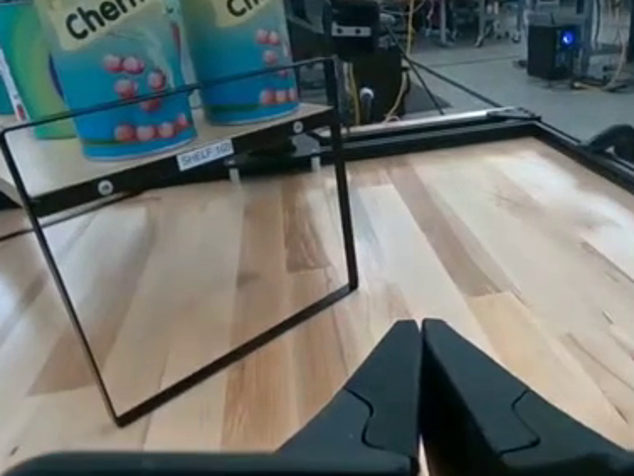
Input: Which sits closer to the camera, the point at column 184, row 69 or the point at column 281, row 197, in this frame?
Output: The point at column 184, row 69.
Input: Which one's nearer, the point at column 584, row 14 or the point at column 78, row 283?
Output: The point at column 78, row 283.
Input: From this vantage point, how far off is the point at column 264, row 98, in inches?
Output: 14.3in.
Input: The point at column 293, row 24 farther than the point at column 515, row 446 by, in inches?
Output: 17.2in.
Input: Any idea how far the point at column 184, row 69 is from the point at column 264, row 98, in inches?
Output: 2.1in.
